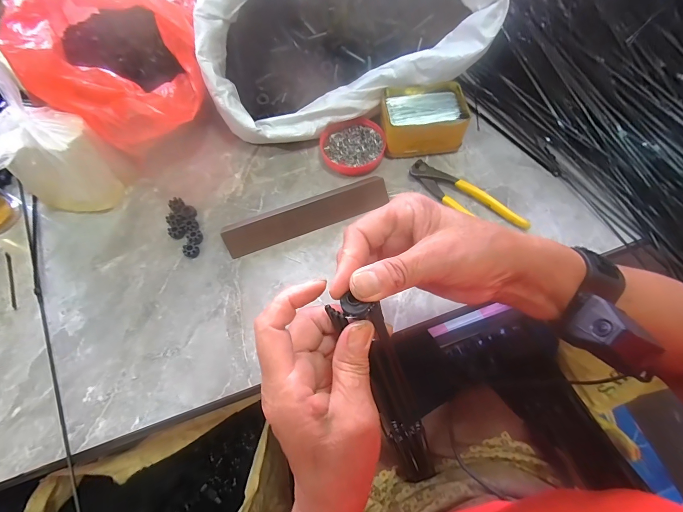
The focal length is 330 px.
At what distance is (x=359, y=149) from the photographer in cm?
46.8

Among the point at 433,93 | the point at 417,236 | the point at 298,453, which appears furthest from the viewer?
the point at 433,93

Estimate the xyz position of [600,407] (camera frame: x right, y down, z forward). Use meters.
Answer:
(0.762, 0.445, 0.958)

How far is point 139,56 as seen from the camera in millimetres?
477

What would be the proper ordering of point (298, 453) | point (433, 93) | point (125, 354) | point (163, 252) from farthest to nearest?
point (433, 93)
point (163, 252)
point (125, 354)
point (298, 453)

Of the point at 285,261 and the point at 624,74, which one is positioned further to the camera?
the point at 624,74

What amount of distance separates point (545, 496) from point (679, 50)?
585 millimetres

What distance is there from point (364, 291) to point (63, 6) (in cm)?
64.3

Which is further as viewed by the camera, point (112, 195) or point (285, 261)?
point (112, 195)

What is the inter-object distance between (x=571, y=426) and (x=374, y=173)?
95.9 centimetres

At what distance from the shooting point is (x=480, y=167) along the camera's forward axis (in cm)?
46.2

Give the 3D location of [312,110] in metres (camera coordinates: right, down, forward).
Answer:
(-0.040, -0.200, 0.448)

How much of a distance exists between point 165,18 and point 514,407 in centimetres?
122.7

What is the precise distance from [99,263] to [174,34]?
334mm

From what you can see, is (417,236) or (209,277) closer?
(417,236)

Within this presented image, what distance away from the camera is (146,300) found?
39.8 centimetres

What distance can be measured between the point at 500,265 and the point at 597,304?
0.224ft

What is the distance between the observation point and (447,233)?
208 millimetres

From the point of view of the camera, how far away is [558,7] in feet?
1.66

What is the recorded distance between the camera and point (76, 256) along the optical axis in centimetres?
42.9

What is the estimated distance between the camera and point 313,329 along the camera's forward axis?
0.717ft

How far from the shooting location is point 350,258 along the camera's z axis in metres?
0.21

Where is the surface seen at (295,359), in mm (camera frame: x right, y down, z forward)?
(-28, 62, 196)
